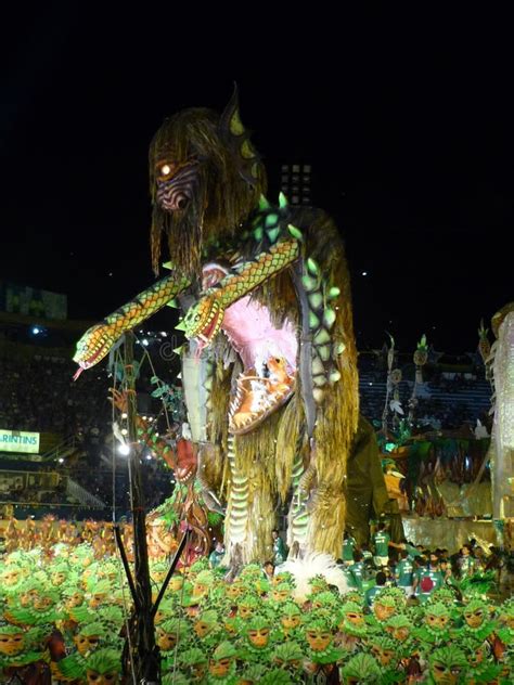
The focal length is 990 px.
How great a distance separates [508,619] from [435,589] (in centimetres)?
168

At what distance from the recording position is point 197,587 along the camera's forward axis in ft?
25.5

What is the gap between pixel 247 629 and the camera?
5734 millimetres

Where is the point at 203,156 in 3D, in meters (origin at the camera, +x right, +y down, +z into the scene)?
(-0.47, -1.64, 8.73)

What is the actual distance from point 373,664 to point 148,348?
23.1m

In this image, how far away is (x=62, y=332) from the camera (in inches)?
1254

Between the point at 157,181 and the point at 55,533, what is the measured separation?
6415mm

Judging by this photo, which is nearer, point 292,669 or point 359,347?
point 292,669

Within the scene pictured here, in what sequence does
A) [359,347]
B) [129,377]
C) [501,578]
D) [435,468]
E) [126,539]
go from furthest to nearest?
1. [359,347]
2. [435,468]
3. [126,539]
4. [501,578]
5. [129,377]

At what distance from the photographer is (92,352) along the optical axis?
328 inches

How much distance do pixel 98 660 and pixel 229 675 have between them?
0.70 metres

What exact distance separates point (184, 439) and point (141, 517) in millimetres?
5536

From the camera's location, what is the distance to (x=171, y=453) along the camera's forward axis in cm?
1079

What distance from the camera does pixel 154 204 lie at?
8.95m

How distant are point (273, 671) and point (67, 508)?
48.2 feet

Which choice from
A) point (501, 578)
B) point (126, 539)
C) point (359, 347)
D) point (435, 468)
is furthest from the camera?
point (359, 347)

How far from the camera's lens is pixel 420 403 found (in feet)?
86.2

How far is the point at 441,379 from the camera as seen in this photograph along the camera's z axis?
2880cm

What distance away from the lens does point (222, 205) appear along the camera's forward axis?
8.82 metres

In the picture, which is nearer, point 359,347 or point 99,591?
point 99,591

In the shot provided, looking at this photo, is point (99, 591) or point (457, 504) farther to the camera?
point (457, 504)

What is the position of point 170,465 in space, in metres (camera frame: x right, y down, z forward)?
(-0.94, 1.34, 10.81)

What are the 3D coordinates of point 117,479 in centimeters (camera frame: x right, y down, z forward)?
(-329, 324, 2338)
